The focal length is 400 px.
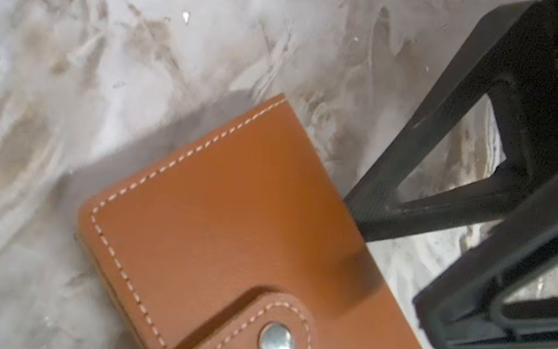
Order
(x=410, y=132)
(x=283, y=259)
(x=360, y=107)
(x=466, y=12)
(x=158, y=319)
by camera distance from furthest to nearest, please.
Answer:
(x=466, y=12) → (x=360, y=107) → (x=410, y=132) → (x=283, y=259) → (x=158, y=319)

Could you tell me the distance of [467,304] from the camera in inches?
4.05

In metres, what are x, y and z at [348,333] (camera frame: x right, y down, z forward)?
(0.019, 0.042, 0.119)

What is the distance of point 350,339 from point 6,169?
10.4 cm

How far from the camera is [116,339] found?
9.8 centimetres

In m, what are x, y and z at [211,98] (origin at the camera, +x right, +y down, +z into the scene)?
(-0.023, -0.023, 0.138)

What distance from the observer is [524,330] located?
0.106 metres

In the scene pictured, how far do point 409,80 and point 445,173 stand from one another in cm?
4.0

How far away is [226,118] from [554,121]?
0.102 metres

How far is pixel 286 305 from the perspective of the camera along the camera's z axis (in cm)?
10.6

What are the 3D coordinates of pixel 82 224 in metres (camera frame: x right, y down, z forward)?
(-0.045, 0.010, 0.086)

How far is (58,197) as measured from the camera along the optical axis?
0.100 m

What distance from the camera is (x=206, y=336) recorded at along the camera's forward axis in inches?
3.71

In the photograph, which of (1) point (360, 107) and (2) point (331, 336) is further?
(1) point (360, 107)

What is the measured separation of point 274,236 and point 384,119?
0.286 feet

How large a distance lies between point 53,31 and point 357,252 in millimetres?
109

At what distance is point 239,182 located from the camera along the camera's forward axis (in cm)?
11.2

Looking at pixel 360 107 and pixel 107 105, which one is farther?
pixel 360 107

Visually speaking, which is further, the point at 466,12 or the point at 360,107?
the point at 466,12

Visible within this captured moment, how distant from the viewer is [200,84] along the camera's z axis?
13.7cm

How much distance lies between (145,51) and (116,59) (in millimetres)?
11

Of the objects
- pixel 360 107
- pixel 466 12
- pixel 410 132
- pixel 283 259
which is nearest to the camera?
pixel 283 259

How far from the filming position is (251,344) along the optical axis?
9.8 cm
